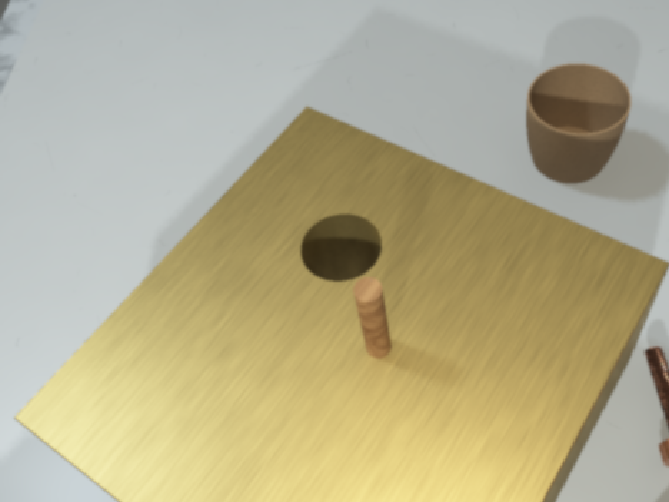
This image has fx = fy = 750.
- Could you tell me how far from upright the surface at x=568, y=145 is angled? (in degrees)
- 2 deg.
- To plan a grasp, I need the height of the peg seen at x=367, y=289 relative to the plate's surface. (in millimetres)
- 38 mm.
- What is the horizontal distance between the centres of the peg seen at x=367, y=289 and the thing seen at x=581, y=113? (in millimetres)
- 178 mm.
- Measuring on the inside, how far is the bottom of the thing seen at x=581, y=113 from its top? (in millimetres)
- 40 mm.
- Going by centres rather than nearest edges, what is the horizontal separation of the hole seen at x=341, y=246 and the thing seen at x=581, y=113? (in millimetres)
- 153 mm.
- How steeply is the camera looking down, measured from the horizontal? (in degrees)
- 55 deg.
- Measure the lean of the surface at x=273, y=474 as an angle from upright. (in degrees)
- 90 deg.
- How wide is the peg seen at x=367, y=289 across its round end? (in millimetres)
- 9 mm.
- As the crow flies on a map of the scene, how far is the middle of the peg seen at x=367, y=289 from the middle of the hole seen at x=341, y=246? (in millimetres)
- 45 mm.
